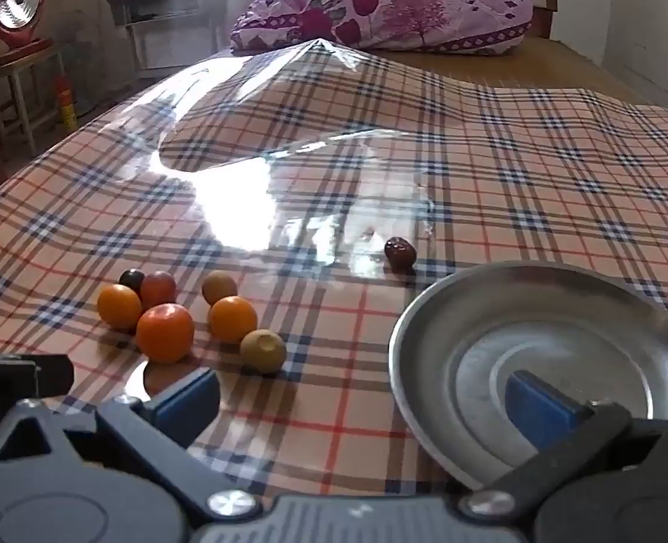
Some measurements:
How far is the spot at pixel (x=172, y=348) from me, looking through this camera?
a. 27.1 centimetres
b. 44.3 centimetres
a
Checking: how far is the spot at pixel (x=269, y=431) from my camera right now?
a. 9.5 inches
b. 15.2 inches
a
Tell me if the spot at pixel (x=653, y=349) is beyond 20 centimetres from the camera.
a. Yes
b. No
a
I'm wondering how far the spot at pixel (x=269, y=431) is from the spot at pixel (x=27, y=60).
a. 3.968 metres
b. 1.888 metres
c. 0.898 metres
b
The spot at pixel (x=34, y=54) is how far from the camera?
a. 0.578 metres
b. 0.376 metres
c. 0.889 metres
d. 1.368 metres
d
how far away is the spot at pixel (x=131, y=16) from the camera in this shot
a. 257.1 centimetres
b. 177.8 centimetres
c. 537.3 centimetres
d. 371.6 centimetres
b
